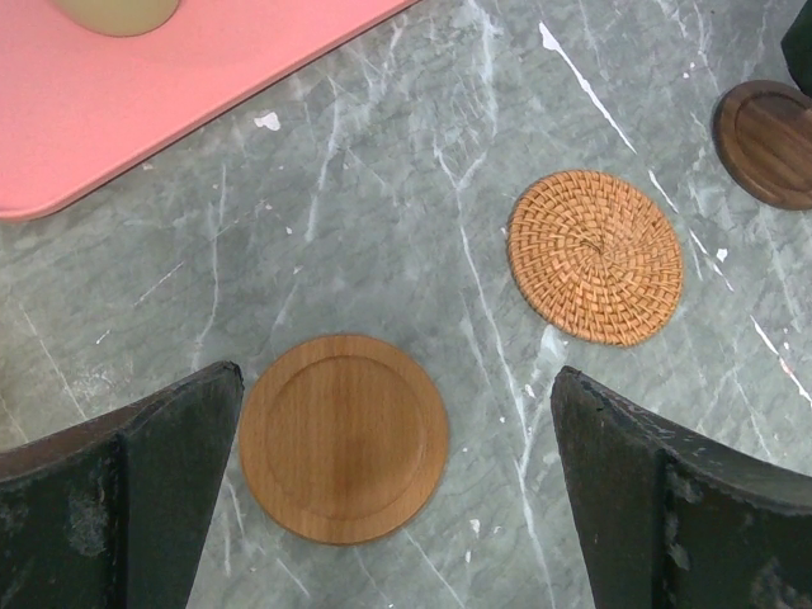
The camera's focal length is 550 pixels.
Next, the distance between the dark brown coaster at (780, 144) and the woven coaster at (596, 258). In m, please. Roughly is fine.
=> My estimate is 0.16m.
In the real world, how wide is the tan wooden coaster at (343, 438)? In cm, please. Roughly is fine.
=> Best guess: 9cm.
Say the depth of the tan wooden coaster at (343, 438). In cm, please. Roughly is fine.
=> Around 24cm.
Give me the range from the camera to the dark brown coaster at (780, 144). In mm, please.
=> Approximately 334mm.
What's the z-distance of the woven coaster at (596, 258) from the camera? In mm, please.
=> It's about 289mm away.
